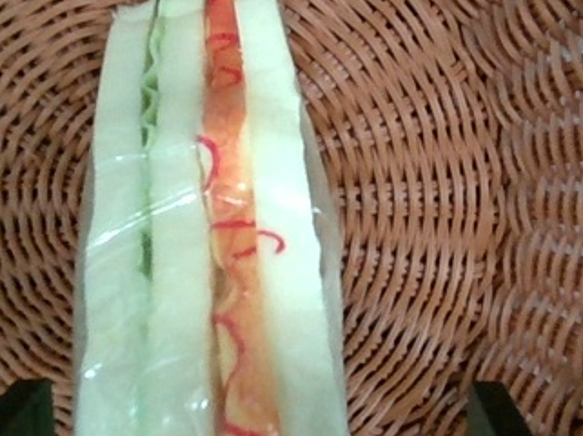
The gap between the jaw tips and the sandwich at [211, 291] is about 4 cm.
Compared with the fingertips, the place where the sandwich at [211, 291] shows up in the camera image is higher.
